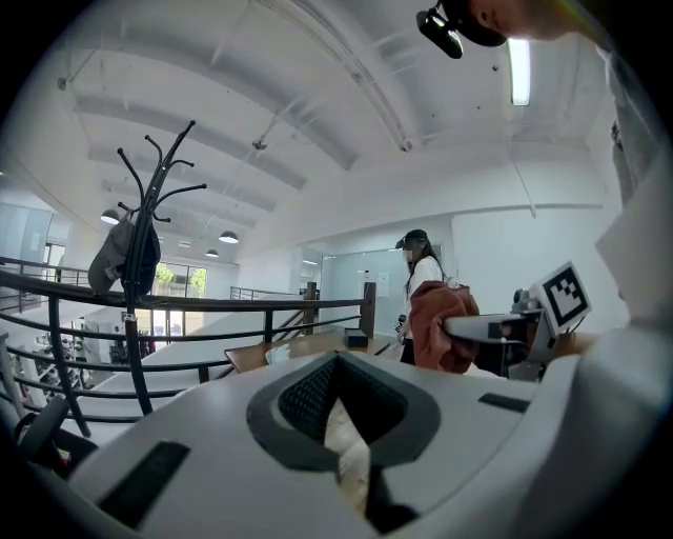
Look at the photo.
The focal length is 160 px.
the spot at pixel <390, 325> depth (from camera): 3.99 meters.
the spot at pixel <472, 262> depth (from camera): 2.34 meters.
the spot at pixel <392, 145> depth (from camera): 2.31 meters.
